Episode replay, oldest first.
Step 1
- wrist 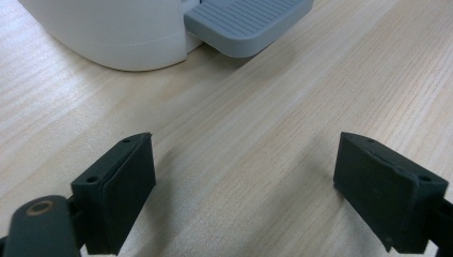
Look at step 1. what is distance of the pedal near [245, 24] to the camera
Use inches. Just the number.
4.3
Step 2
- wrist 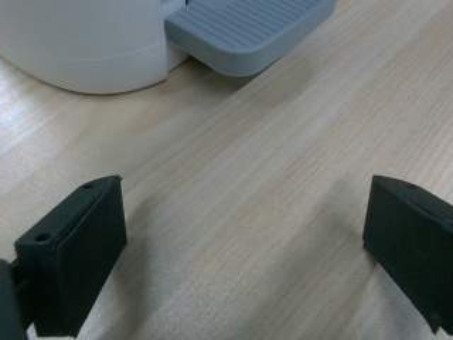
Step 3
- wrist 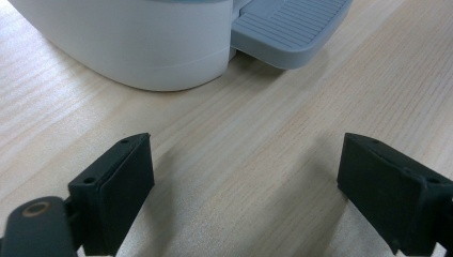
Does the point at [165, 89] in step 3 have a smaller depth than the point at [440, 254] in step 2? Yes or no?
No
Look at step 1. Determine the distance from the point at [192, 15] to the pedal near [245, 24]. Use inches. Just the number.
1.0
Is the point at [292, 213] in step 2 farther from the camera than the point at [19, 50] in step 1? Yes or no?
No
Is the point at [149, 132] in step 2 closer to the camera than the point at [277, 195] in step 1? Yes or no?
No
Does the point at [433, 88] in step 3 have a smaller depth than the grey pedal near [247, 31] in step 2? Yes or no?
No
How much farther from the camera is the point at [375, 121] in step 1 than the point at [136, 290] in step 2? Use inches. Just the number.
1.0
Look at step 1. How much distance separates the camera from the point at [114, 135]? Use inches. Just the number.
4.6
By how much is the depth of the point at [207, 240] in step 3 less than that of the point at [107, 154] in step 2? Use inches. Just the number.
1.1
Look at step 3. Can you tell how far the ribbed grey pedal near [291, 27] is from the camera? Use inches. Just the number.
4.4
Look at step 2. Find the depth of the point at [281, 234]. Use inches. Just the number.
4.3
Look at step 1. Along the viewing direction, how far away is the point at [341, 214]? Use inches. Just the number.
3.9
